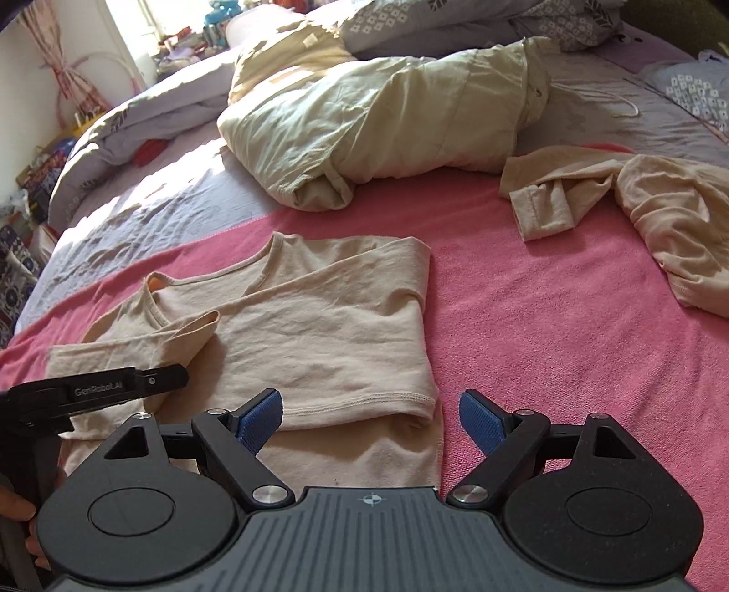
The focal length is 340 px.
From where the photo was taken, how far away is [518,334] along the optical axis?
22.6 cm

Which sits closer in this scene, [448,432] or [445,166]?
[448,432]

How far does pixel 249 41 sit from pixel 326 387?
2.775 ft

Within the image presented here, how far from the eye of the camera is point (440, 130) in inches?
12.33

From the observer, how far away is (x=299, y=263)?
0.308 meters

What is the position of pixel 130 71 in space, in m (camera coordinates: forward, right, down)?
(1.337, -1.554, -1.557)

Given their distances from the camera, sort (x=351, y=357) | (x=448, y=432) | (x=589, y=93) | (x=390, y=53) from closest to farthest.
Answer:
(x=448, y=432) < (x=351, y=357) < (x=589, y=93) < (x=390, y=53)

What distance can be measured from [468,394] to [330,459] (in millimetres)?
109

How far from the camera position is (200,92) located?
64.6cm

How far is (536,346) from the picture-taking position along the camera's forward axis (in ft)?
0.711

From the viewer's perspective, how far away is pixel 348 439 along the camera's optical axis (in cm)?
19.8

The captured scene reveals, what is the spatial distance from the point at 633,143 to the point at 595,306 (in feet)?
1.140

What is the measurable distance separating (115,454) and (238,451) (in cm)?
3.6

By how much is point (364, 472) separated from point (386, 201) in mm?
266

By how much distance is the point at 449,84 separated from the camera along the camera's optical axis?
31.1cm

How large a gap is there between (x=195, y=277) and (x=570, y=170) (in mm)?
410

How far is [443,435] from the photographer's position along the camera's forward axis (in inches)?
7.60

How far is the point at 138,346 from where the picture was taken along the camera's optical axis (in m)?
0.286

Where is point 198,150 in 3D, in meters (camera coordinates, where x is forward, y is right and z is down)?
(0.601, -0.371, -0.349)

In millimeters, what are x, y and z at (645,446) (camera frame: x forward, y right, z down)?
(150, 172, 83)

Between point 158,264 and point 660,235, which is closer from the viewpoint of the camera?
point 660,235

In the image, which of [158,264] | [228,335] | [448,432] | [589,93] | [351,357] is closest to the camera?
[448,432]
